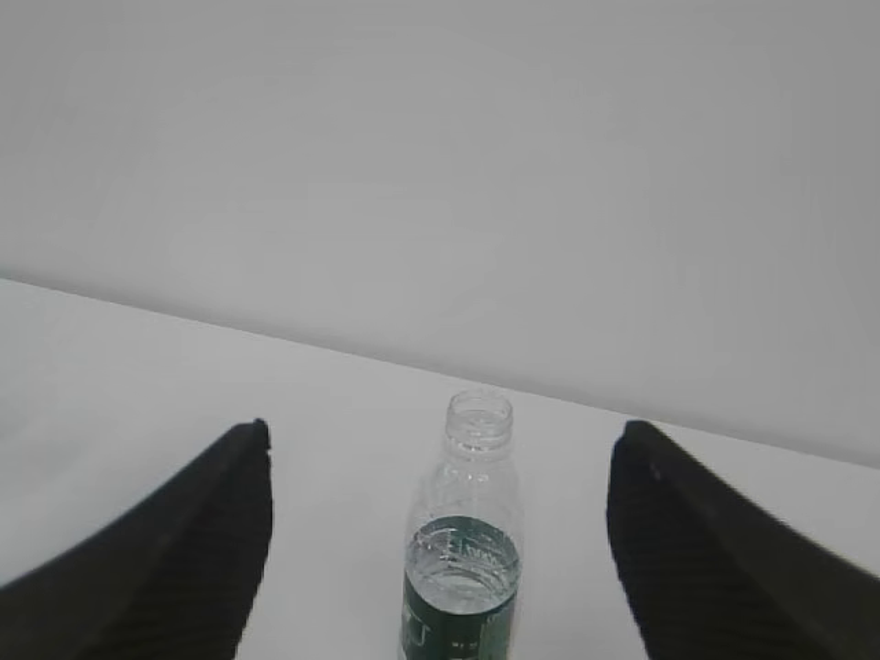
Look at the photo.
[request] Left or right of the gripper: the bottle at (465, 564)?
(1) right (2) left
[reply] (1)
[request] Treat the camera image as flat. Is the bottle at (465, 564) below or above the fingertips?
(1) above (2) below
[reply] (2)
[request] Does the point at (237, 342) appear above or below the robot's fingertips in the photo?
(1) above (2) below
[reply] (1)
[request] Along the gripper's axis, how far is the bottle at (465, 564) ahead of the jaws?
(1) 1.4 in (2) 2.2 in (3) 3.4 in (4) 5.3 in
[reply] (4)
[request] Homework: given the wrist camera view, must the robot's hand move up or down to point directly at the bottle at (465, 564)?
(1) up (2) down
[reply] (2)
